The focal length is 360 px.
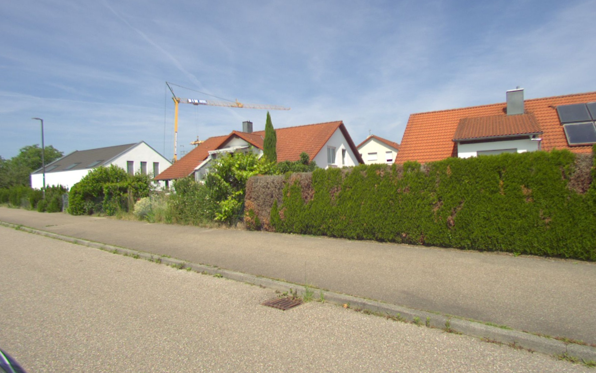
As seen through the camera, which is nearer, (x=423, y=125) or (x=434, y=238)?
(x=434, y=238)

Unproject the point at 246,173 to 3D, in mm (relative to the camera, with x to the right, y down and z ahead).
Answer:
(-1675, -409, 11896)

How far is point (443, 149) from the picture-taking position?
19.8 meters

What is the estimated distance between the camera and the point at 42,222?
1804 centimetres

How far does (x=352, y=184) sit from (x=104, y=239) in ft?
24.6

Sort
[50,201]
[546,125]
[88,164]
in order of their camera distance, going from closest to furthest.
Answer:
[546,125], [50,201], [88,164]

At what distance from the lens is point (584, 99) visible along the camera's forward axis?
1929 cm

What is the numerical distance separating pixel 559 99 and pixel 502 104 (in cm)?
278

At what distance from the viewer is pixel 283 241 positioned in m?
9.12

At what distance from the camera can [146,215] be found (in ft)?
48.7

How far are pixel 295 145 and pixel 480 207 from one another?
19505mm

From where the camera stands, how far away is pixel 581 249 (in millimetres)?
5858

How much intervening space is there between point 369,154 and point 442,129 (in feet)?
78.5

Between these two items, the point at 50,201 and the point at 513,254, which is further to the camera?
the point at 50,201

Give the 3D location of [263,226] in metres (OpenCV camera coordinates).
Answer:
(-1.06, 1.20, 11.08)

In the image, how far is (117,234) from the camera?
12.2m

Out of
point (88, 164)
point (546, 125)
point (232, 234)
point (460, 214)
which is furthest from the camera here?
point (88, 164)

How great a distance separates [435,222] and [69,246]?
9.88 metres

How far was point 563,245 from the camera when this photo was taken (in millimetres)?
6048

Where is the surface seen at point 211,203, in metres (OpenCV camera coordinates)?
(-2.94, 0.55, 12.43)

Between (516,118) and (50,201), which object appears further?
(50,201)

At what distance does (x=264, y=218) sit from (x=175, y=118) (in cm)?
4988

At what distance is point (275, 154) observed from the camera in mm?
19678
